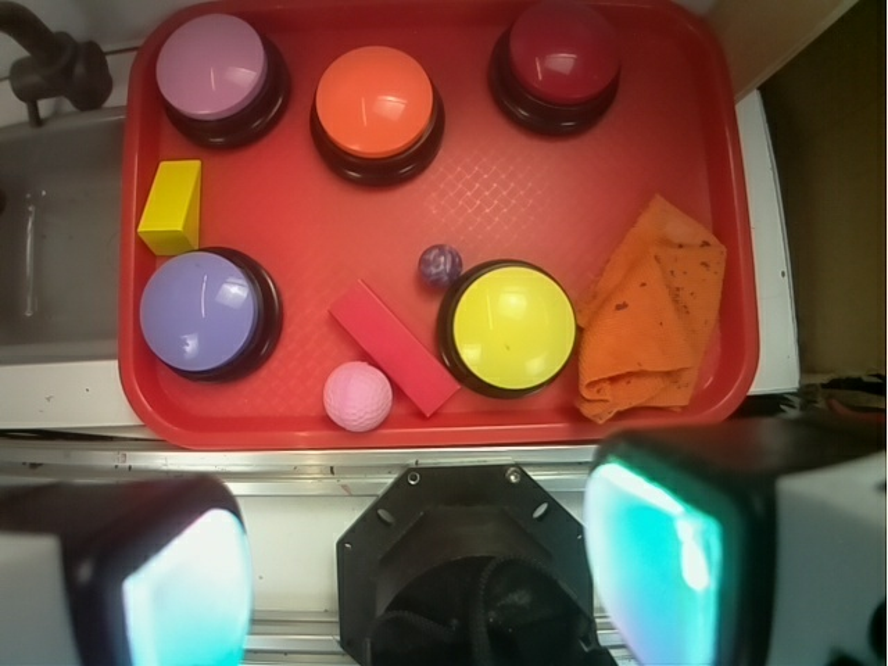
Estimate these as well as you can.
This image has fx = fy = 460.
the ball distance to camera	0.28 m.
camera range to the yellow button	0.26 m.
max dimension of the red block	0.09 m.
true distance the ball seen at (439, 264) to the red block seen at (393, 346)	0.06 m.
required jaw opening for the ball	0.03 m.
the red block breadth	0.03 m.
